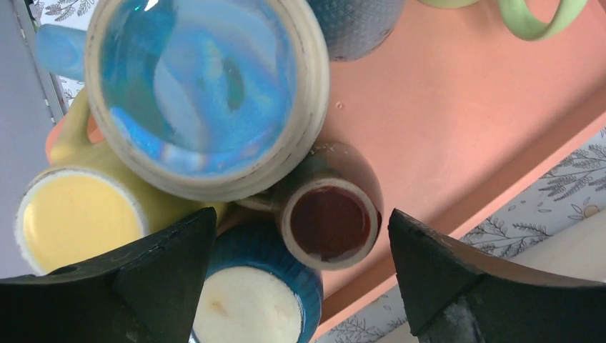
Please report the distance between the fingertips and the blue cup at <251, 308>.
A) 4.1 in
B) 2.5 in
B) 2.5 in
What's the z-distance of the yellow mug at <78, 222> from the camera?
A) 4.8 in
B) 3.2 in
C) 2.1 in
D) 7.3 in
A) 4.8 in
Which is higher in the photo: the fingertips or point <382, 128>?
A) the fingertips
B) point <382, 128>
B) point <382, 128>
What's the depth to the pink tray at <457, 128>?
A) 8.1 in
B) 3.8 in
A) 8.1 in
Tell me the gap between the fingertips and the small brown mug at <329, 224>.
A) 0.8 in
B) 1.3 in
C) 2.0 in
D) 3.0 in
A) 0.8 in
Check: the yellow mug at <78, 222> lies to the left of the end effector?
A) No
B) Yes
B) Yes
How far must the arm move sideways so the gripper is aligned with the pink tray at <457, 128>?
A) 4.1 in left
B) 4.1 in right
B) 4.1 in right
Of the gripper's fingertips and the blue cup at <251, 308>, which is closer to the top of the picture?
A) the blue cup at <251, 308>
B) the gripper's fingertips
B) the gripper's fingertips
